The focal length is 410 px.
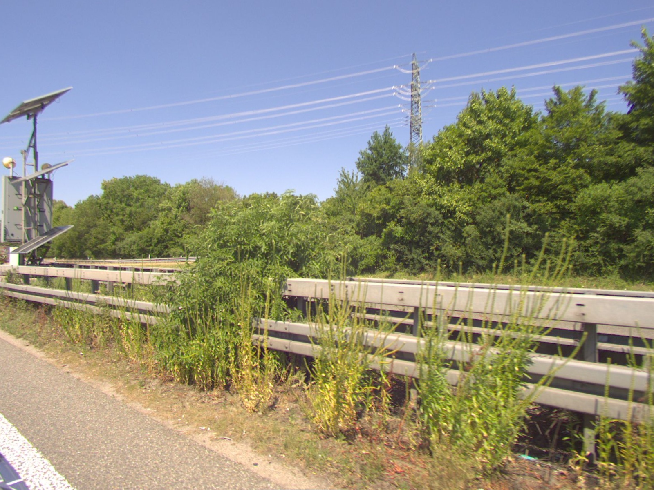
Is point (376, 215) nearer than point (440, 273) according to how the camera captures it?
No

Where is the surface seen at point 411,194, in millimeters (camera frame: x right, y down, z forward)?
(5981, -3508, 29348)

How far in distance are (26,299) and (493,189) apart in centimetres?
2426

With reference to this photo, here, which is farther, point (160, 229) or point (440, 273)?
point (160, 229)

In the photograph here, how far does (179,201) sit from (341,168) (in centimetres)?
4490

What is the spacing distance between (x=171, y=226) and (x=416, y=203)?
188 feet

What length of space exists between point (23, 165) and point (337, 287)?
13.3 metres

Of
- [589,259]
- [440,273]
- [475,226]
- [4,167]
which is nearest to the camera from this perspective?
[440,273]

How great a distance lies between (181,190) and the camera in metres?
73.3

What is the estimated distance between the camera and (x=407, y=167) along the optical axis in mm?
56007

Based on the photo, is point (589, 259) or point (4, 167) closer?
point (4, 167)

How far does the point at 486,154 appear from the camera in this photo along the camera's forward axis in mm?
27767

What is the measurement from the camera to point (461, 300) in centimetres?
332

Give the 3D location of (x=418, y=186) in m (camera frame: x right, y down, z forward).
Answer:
(6.40, -4.00, 28.93)

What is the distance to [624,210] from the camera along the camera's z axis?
21.5 meters

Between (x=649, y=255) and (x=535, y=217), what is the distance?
527 cm

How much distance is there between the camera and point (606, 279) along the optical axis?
21.3m

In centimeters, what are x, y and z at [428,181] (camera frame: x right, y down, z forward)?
(689, -418, 2811)

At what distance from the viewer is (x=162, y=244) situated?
73.3 meters

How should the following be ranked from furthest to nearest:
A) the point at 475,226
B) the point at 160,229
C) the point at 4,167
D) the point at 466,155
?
the point at 160,229 > the point at 466,155 > the point at 475,226 > the point at 4,167

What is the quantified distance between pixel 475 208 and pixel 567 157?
554 centimetres

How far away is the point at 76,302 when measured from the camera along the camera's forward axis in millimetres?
7329

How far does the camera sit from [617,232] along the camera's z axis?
22.1 meters
